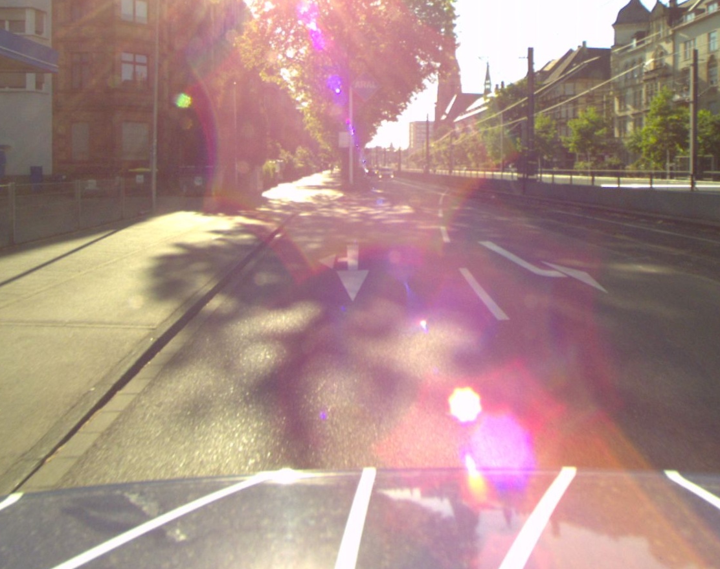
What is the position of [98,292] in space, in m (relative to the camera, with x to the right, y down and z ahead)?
(-3.28, 0.05, 7.62)

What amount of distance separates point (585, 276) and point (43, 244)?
30.8ft

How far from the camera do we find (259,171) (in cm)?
3144

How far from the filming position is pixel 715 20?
52159mm

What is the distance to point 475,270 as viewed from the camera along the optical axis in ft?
30.4

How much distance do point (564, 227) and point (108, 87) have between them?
2555 centimetres

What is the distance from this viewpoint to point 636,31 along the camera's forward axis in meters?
66.5

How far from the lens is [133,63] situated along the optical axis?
29.8 m

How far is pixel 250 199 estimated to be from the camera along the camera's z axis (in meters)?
27.0

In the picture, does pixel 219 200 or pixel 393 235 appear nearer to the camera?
pixel 393 235

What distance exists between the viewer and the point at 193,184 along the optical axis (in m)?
27.6

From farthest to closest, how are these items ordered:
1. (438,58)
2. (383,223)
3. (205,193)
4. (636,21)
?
(636,21) > (438,58) > (205,193) > (383,223)

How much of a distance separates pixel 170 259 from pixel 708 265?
869cm

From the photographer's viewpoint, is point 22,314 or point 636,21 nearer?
point 22,314

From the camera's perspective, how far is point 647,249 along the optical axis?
10912mm

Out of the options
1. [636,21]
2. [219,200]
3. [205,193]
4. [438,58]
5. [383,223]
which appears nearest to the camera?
[383,223]

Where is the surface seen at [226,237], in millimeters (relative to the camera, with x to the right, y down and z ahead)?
(-2979, -1095, 13241)

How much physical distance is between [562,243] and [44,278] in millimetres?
9055

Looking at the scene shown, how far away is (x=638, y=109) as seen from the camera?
67669 mm

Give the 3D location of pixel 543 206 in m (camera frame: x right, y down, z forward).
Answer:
(6.54, -2.82, 20.70)

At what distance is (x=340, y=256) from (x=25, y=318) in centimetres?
577

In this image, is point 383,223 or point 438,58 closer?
point 383,223

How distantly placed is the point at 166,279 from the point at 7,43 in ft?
35.6
